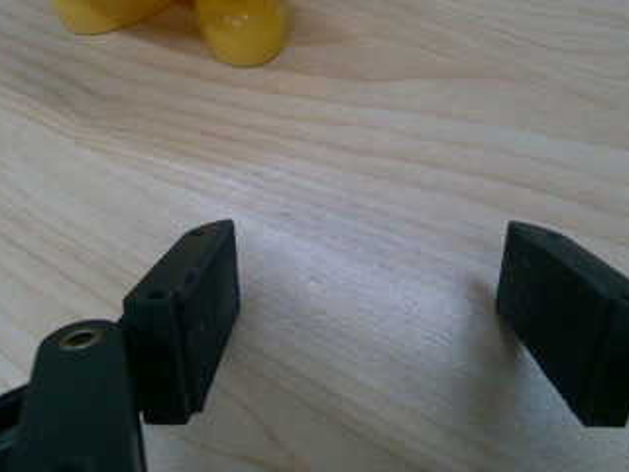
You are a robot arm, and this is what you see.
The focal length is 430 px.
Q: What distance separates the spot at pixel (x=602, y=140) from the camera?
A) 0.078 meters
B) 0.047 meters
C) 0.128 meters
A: C
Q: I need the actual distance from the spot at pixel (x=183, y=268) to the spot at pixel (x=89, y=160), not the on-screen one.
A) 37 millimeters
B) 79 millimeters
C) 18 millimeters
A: B
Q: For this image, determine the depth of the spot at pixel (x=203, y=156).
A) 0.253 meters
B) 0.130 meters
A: B
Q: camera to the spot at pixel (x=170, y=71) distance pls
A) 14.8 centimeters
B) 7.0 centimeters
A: A
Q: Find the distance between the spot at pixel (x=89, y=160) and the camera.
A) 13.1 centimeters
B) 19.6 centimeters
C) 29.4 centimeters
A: A
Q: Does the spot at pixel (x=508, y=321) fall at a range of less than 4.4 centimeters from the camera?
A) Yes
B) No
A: B
